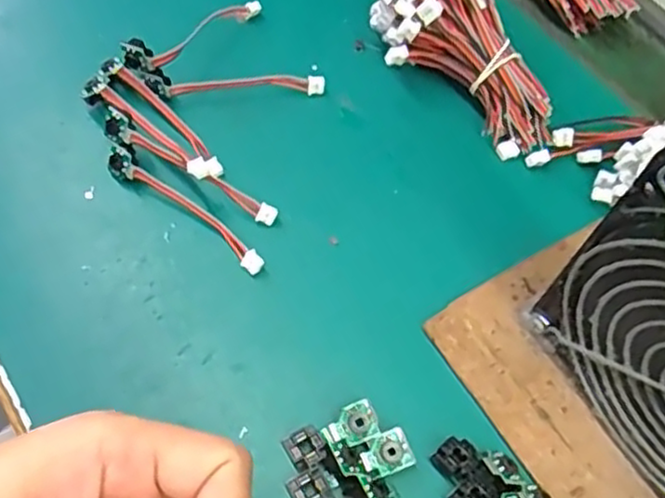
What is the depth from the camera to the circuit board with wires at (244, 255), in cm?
30.8
